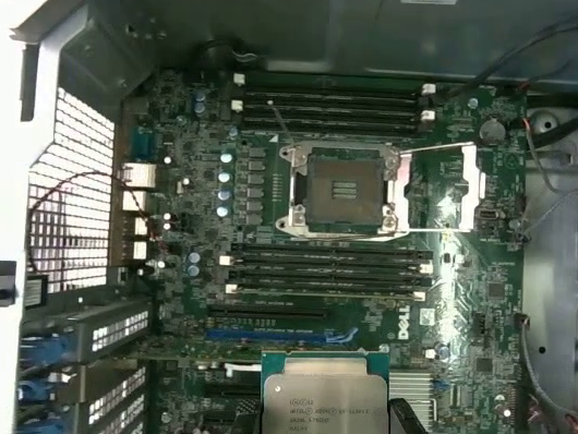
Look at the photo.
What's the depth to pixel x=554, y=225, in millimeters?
Relative to the camera, pixel x=554, y=225 sits at a depth of 343 millimeters.

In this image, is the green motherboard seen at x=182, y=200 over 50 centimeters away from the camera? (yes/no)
no

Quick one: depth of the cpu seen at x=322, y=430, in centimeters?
From the lens, the cpu seen at x=322, y=430 is about 14 centimeters away.

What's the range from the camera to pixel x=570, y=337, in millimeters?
From the lens, pixel x=570, y=337 is about 334 millimeters away.

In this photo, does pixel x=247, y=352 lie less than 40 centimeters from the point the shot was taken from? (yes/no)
yes

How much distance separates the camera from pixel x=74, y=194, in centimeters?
Along the camera's viewing axis, pixel x=74, y=194 is 26 centimeters out.

